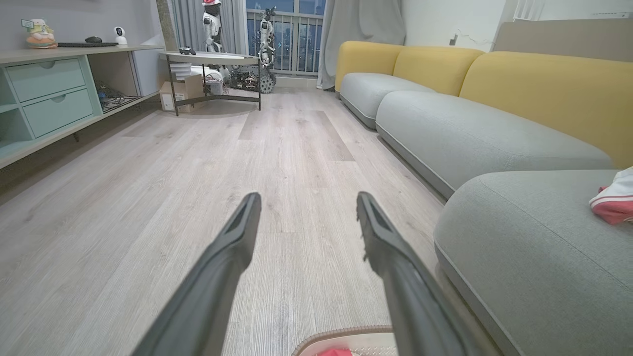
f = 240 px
Taking depth into account, the spot at pixel (529, 95) and the spot at pixel (577, 95) are 24 cm apart.
Measured from the camera, the closer of the spot at pixel (156, 40) and the spot at pixel (529, 95) is the spot at pixel (529, 95).
The spot at pixel (94, 322) appears at a camera distance of 53 cm.
